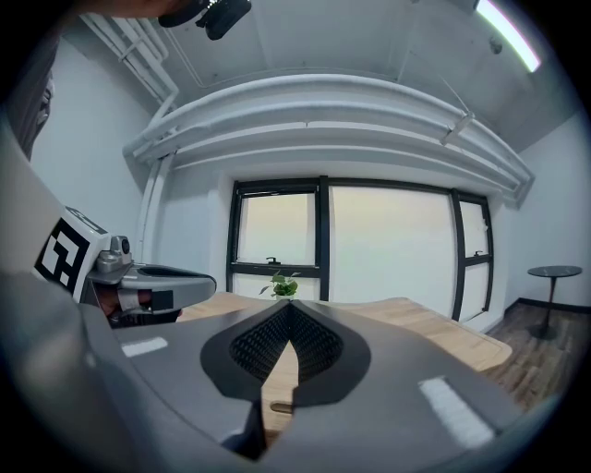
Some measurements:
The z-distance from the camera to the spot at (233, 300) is 807 millimetres.
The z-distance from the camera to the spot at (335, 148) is 1031 millimetres.
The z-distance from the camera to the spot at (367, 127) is 861 millimetres.
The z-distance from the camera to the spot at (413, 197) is 1195 millimetres.
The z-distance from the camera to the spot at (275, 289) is 732 millimetres.
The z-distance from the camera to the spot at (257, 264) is 1270 millimetres.
